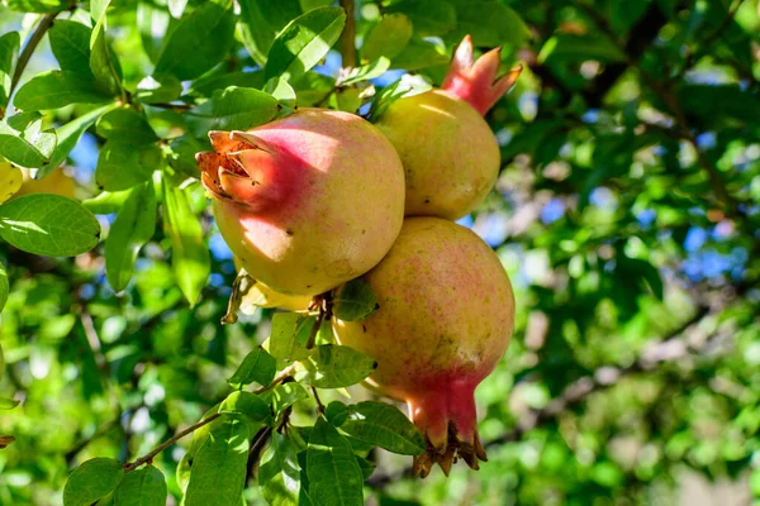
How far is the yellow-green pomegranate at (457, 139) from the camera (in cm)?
59.0
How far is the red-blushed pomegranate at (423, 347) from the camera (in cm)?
56.0
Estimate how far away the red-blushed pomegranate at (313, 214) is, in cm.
53.1
